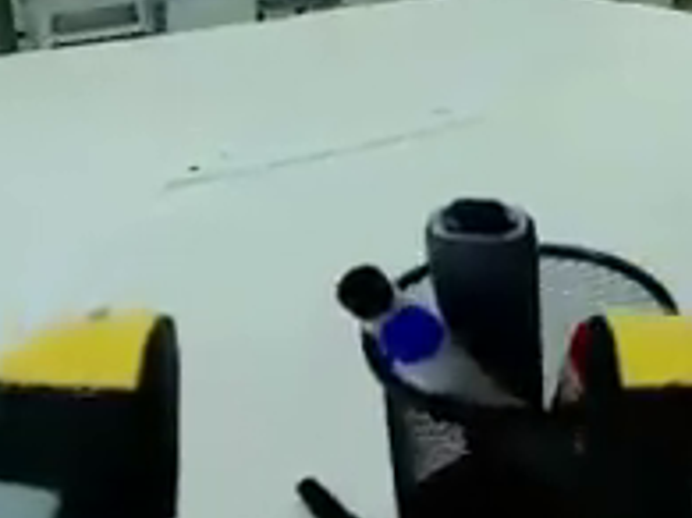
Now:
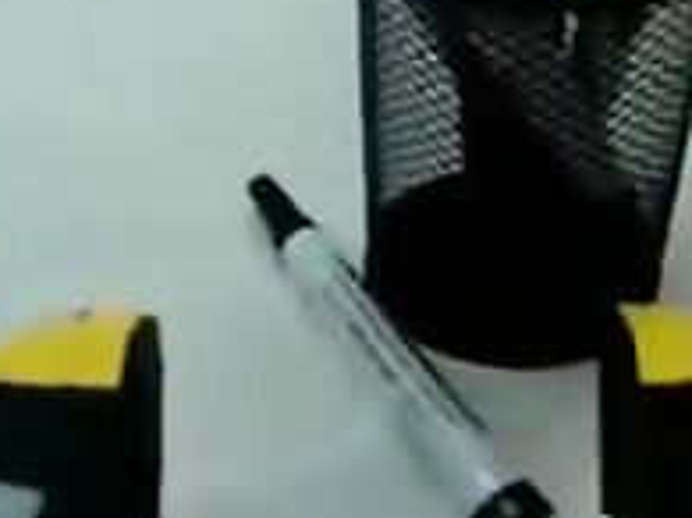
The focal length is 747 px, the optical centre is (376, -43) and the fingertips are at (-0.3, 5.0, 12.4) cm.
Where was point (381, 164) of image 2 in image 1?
[407, 456]
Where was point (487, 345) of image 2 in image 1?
out of view
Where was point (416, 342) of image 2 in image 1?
out of view
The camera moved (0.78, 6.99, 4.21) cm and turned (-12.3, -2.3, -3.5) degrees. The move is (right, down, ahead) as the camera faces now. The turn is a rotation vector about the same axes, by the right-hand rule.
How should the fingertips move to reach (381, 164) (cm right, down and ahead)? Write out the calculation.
Match in image 1: (407, 456)
Lens distortion: too large to triangulate
Depth by eye ≈ 16.2 cm
Right of the camera = (x - centre x) * depth / focal length = (381 - 376) * 16.2 / 747 = 0.1 cm
Down from the camera = (y - centre y) * depth / focal length = (164 - (-43)) * 16.2 / 747 = 4.5 cm
Offset = (right, down, depth) - fingertips = (0.1, 4.5, 16.2) - (-0.3, 5.0, 12.4) = (0.4, -0.5, 3.8) cm
If I closed now, would that point be between the fingertips? no
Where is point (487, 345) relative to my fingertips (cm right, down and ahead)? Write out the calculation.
Match in image 1: out of view, so can't triangulate
Depth by eye ≈ 15.4 cm
Right of the camera ≈ 2.6 cm
Down from the camera ≈ 8.9 cm
Offset = (right, down, depth) - fingertips = (2.6, 8.9, 15.4) - (-0.3, 5.0, 12.4) = (2.9, 3.9, 3.0) cm
If I closed now, would that point be between the fingertips? no
